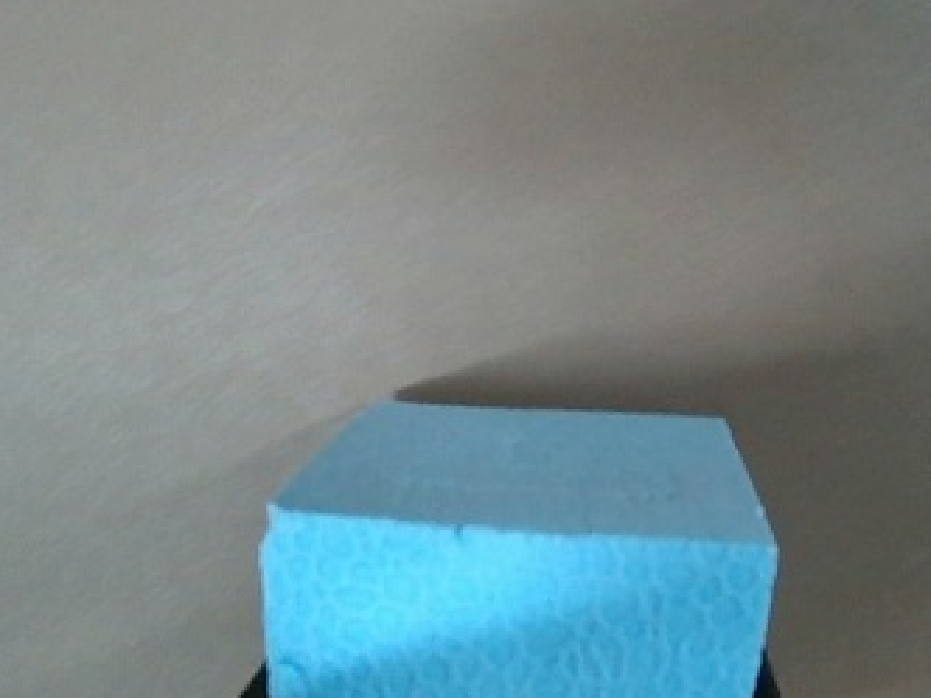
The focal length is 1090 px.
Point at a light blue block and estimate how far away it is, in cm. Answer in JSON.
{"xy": [514, 601], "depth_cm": 12.0}
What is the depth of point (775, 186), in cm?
18.0
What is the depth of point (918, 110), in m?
0.178
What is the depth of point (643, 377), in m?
0.184
